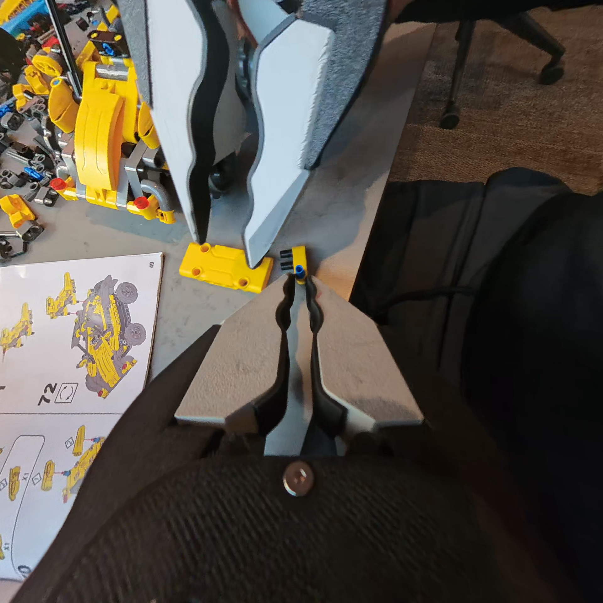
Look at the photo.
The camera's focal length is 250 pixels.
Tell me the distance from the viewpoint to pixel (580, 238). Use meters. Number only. 0.158
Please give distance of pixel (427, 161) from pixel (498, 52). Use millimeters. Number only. 571
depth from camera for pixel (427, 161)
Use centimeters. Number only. 92.4
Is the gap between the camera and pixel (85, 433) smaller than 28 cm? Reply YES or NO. YES
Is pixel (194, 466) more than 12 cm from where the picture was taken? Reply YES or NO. NO
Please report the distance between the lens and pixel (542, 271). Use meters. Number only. 0.169
